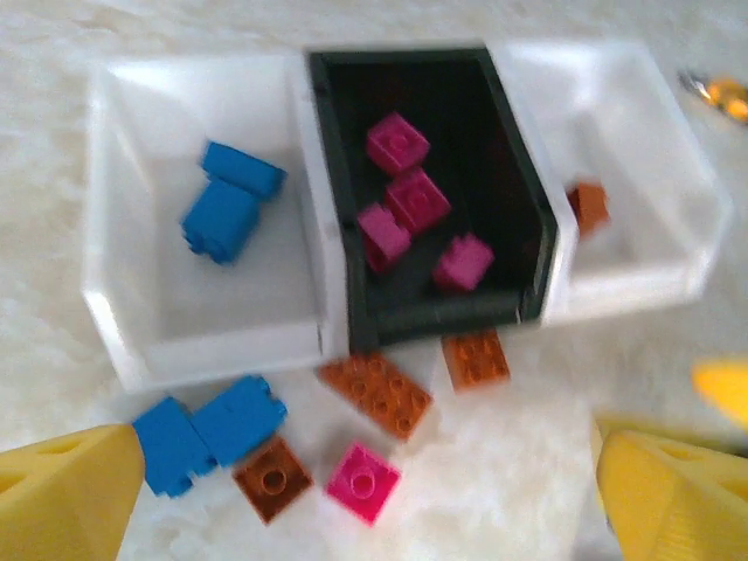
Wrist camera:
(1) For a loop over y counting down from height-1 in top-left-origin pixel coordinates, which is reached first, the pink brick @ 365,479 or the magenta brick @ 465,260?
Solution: the pink brick
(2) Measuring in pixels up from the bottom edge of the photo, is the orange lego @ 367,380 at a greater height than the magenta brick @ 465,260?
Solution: no
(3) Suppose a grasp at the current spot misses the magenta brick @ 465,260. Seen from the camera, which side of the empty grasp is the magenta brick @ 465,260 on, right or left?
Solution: right
